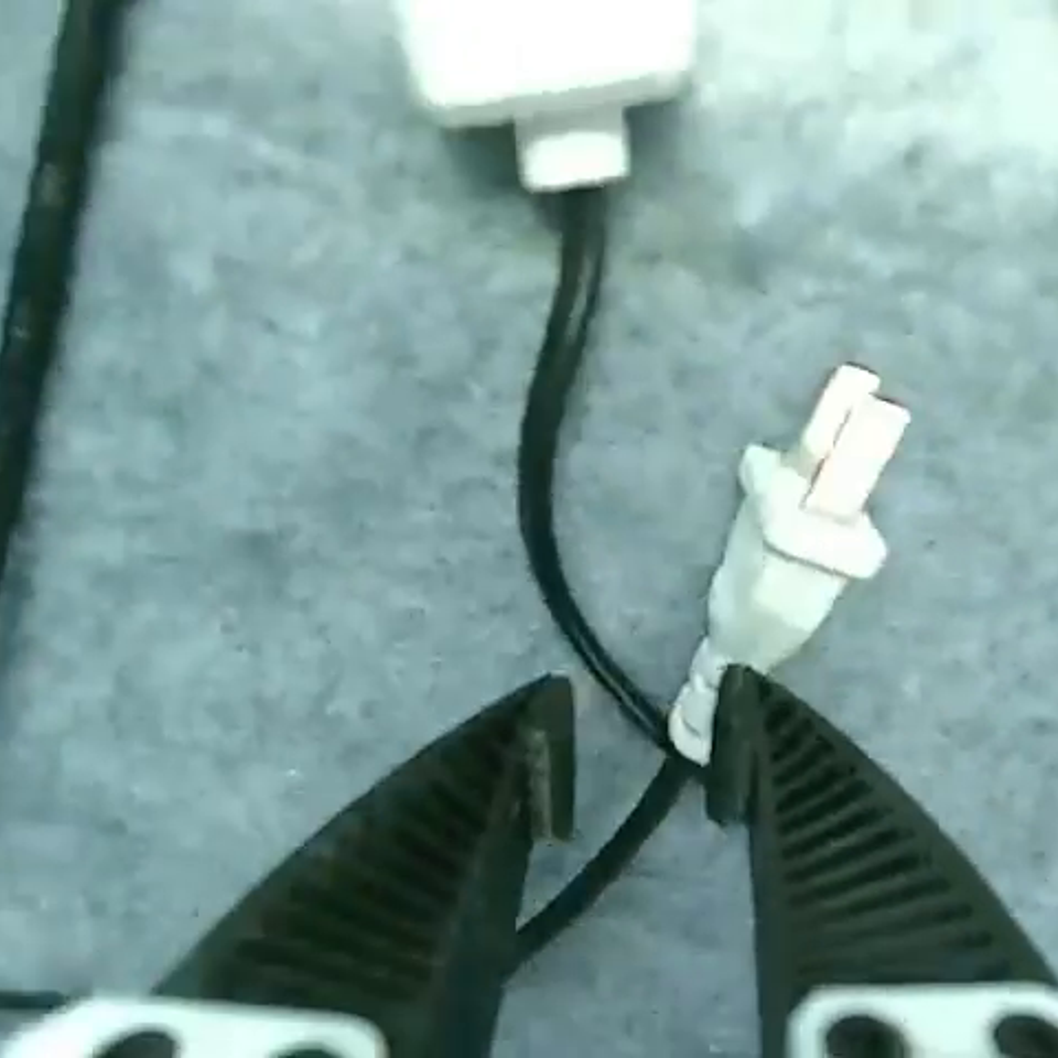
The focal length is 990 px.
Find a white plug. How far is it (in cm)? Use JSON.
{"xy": [556, 67], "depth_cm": 9.2}
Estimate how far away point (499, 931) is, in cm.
10.3
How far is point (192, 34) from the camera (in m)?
0.108
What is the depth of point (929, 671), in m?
0.133
